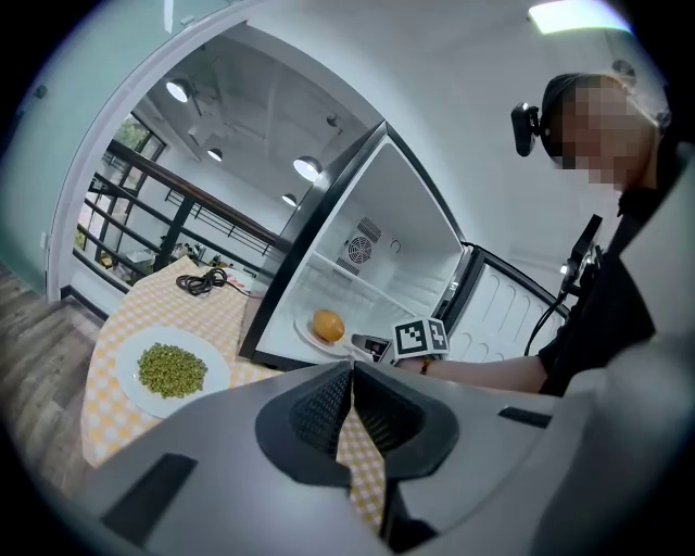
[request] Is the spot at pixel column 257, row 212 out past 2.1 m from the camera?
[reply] Yes.
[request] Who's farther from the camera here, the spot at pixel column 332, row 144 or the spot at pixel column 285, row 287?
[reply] The spot at pixel column 332, row 144.
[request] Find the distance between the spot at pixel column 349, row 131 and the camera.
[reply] 2.16 m.
